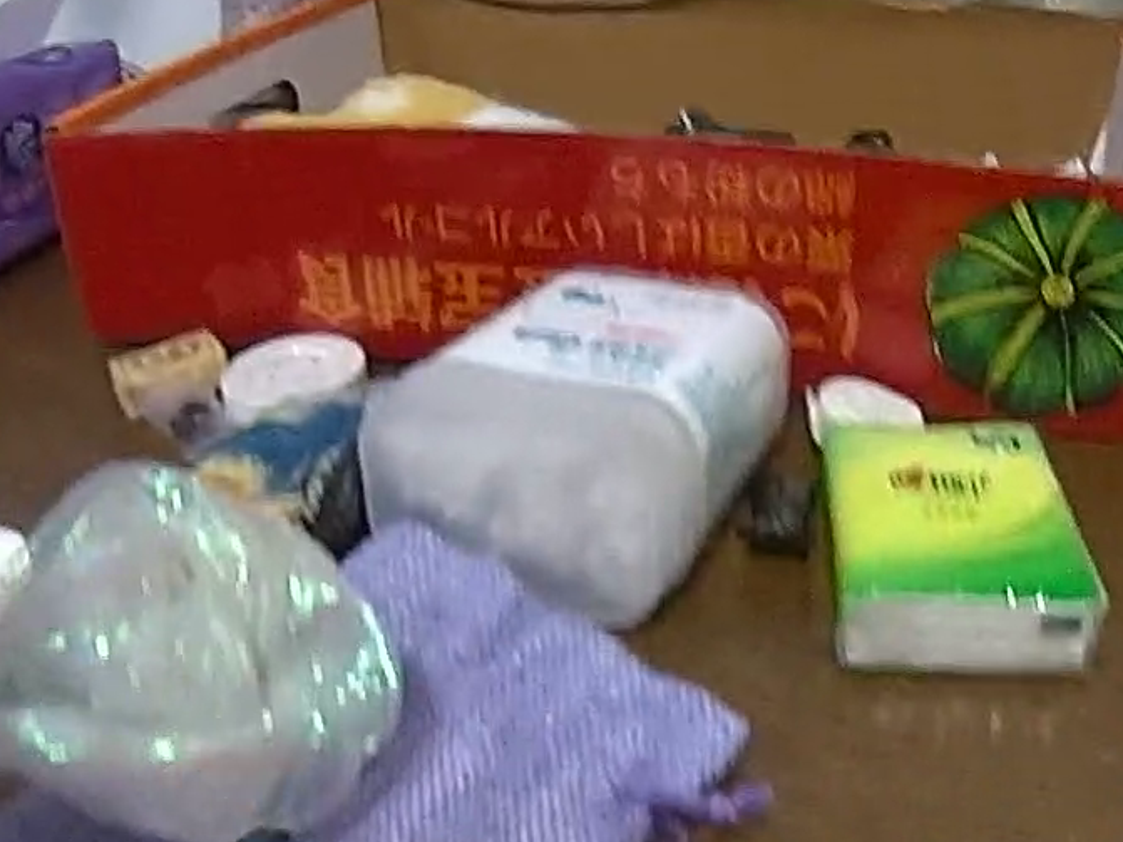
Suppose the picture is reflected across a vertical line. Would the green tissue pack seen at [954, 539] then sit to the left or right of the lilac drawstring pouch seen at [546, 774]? Left.
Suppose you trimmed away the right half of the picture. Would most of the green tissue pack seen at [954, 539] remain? No.
